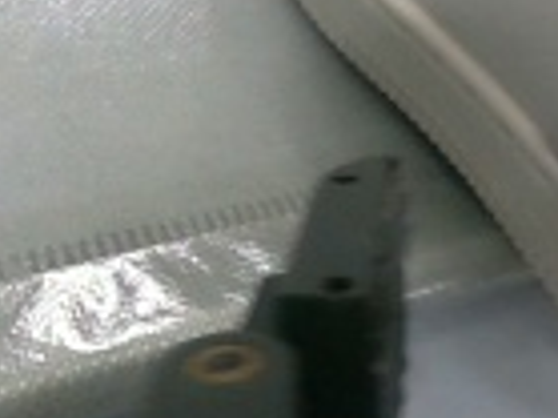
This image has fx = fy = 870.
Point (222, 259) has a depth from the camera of 13.5 centimetres.
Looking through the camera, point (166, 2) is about 16.6 centimetres away.
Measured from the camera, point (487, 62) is 12.6 centimetres away.
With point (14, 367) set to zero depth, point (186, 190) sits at 2.2 centimetres.
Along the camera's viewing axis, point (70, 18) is 16.0 centimetres out.
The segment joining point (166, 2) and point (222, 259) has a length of 5.6 centimetres.
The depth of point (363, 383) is 8.1 centimetres.
